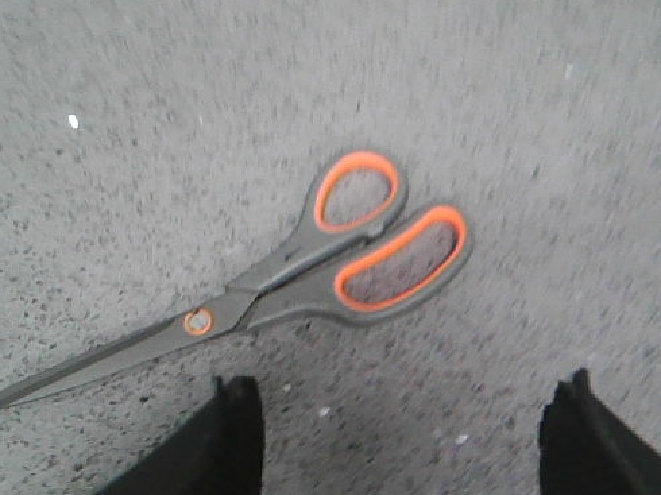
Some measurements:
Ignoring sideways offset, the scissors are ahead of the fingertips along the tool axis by 0.152 m.
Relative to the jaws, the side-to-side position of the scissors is 0.041 m left.
